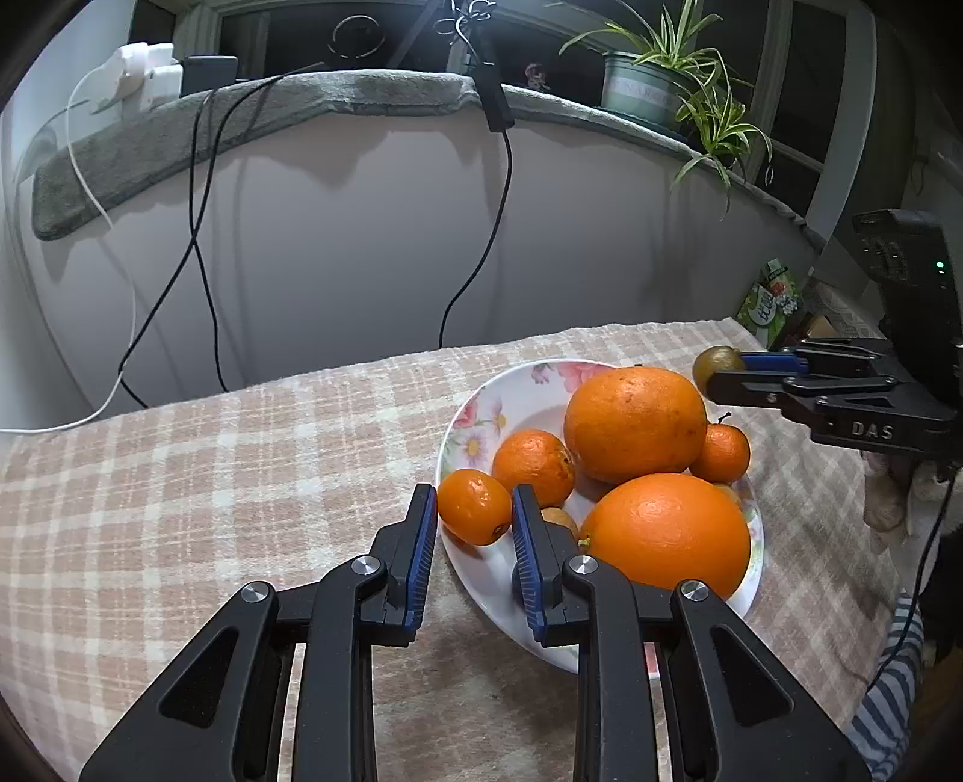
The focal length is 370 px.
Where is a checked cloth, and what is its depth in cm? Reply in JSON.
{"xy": [211, 482], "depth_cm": 15.6}
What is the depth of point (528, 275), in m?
0.42
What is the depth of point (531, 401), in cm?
20.1
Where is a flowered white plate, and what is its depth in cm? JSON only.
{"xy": [482, 415], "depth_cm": 18.2}
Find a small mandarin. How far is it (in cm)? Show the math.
Position in the image: (474, 507)
Edges: (445, 477), (502, 534)
Size in pixels = √((502 − 445)² + (534 − 477)²) = 81 px
Real size ≈ 2.7 cm
Distance = focal length × real size / size in pixels = 370 × 2.7 / 81 = 12.3 cm
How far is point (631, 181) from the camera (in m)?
0.37
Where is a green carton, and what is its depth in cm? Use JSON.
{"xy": [771, 301], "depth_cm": 59.2}
